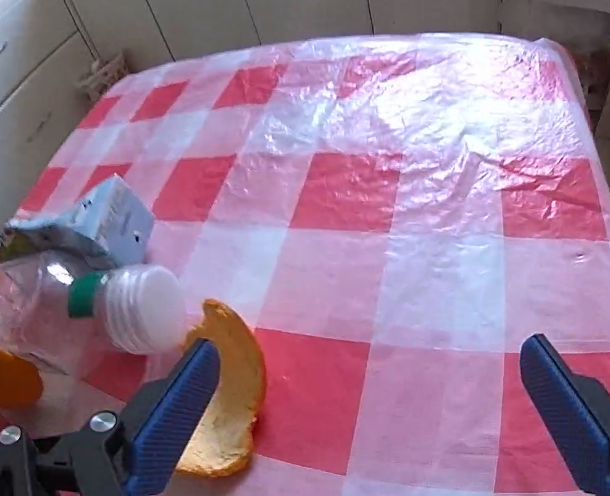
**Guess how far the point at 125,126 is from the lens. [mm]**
339 mm

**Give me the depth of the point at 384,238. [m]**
0.183 m

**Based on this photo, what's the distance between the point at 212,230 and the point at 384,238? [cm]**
10.1 cm

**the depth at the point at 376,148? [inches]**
8.7 in

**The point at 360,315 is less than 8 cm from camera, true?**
nope

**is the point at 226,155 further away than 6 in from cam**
yep

